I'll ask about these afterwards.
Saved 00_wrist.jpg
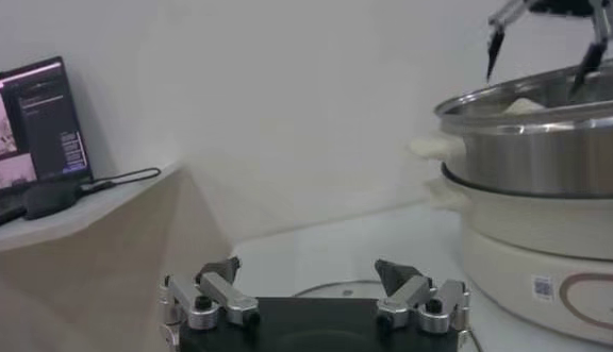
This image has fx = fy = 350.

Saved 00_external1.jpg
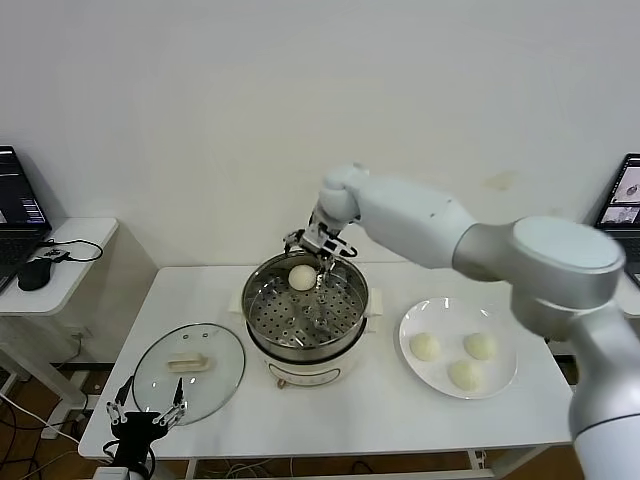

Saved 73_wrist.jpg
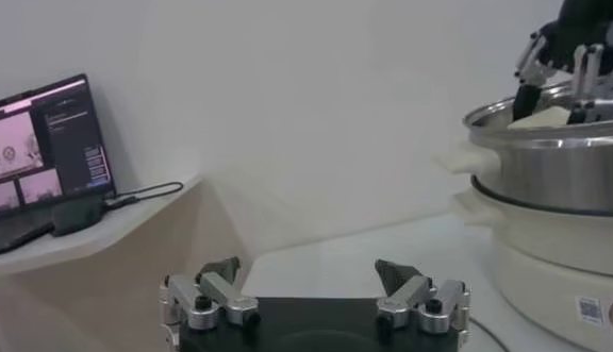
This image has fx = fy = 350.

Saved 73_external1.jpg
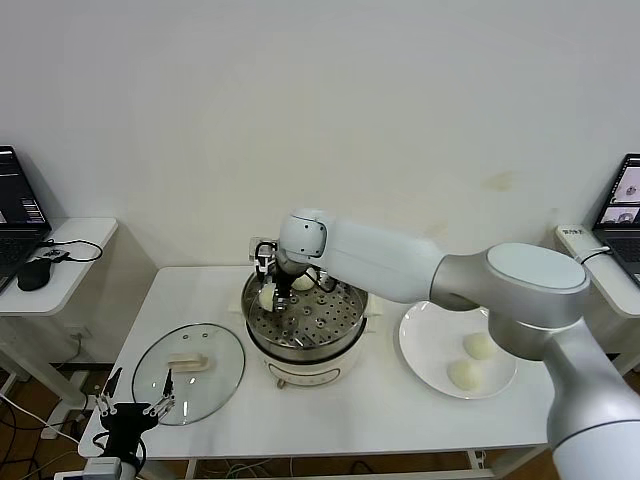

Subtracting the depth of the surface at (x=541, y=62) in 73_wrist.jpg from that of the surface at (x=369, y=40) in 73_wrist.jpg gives 27.8 cm.
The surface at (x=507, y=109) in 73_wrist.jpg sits 45.1 cm from the camera.
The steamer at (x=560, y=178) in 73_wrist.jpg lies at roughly 29.6 cm from the camera.
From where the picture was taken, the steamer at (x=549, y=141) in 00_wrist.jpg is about 28.6 cm away.
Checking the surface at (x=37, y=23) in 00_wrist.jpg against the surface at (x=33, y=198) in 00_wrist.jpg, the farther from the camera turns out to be the surface at (x=37, y=23) in 00_wrist.jpg.
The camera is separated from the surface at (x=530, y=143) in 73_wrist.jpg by 30.7 cm.
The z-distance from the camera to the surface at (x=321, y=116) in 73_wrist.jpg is 67.5 cm.
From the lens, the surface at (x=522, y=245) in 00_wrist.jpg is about 33.7 cm away.
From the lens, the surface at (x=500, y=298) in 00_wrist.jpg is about 37.8 cm away.
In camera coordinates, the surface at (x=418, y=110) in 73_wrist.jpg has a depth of 65.4 cm.
